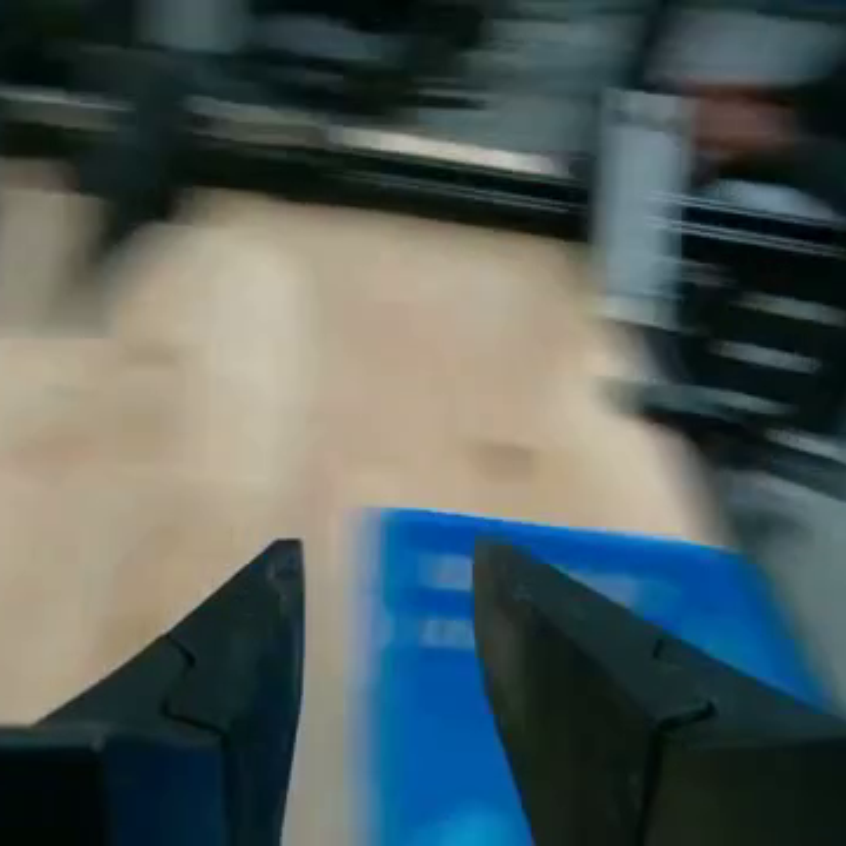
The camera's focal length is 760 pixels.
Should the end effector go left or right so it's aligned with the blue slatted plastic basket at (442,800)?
Right.
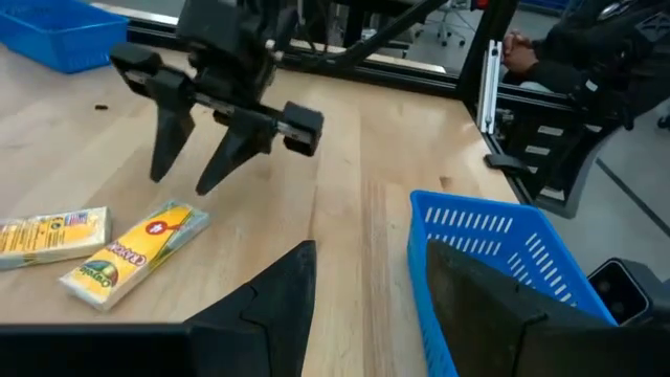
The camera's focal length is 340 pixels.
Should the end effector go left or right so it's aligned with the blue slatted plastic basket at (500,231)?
Right.
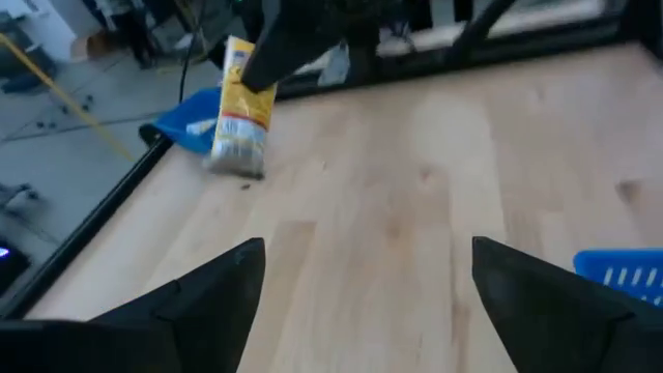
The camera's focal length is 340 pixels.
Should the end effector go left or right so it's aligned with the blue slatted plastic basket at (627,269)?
Right.
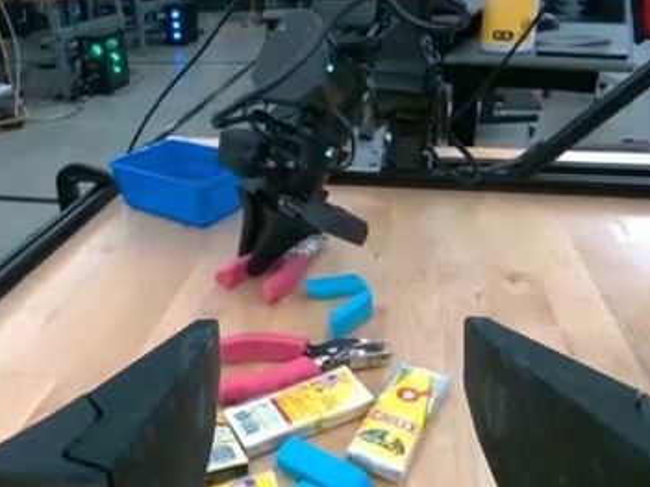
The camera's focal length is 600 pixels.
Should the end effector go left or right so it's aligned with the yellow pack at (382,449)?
Right.
